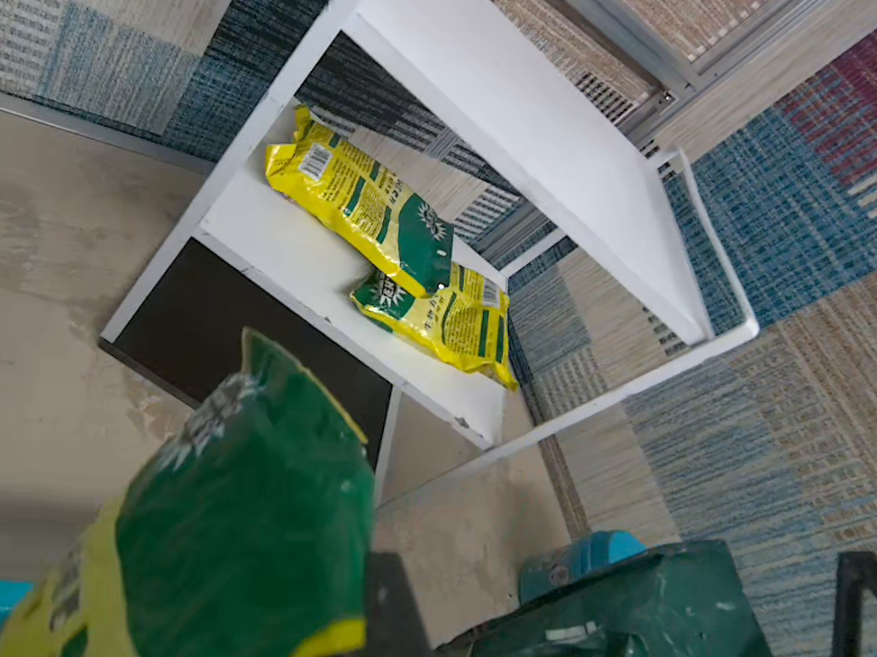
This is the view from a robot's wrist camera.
Actual length of the bag at (x=319, y=169), please. -> 16.1 centimetres
